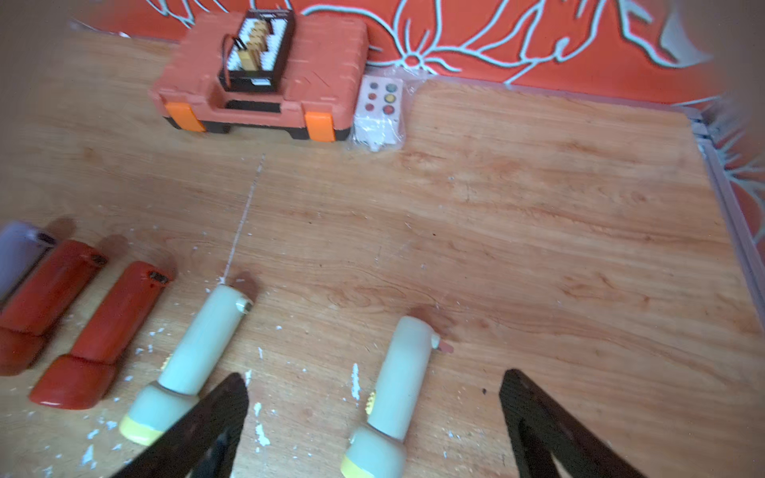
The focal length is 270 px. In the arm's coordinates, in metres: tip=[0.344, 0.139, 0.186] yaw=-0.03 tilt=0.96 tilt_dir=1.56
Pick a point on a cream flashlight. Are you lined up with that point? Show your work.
Cream flashlight: pixel (397, 389)
Going straight down, the gripper lands at: (379, 387)
Error right in the picture ≈ 0.015 m
Error up in the picture ≈ -0.002 m
Picture right, in the arm's axes = (cos(yaw), sin(yaw)) = (cos(-0.03), sin(-0.03)) = (1.000, -0.030)
Picture up, in the arm's axes = (-sin(yaw), cos(yaw)) = (0.030, 1.000)
Move = error right * picture right + error up * picture up = 0.015 * (1.000, -0.030) + (-0.002) * (0.030, 1.000) = (0.015, -0.002) m
Target = tip + move = (0.344, 0.139) + (0.015, -0.002) = (0.359, 0.137) m
Distance to move = sqrt(0.015^2 + (-0.002)^2) = 0.015 m
Lined up (within 0.02 m)? 0.015 < 0.02, so yes
